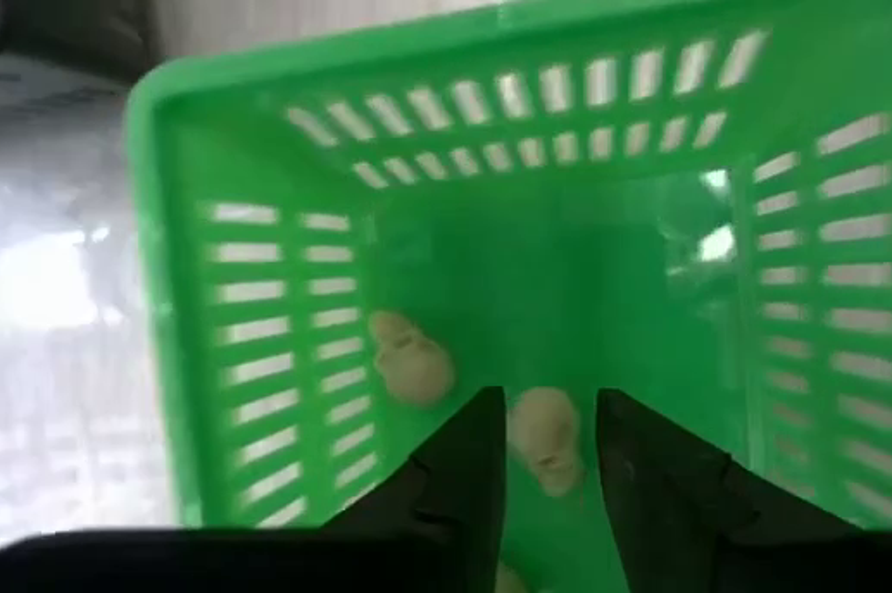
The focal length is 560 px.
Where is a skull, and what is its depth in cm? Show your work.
Pixel: (546, 438)
Opposite edges: (539, 386), (550, 494)
Size in pixels = √((550 − 539)² + (494 − 386)²) = 109 px
Physical size ≈ 2.5 cm
Depth = focal length × physical size / size in pixels = 560 × 2.5 / 109 = 12.8 cm
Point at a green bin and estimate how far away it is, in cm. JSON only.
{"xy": [810, 328], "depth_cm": 10.1}
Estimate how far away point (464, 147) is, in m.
0.106
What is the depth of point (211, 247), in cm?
9.0
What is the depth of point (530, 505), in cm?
13.4
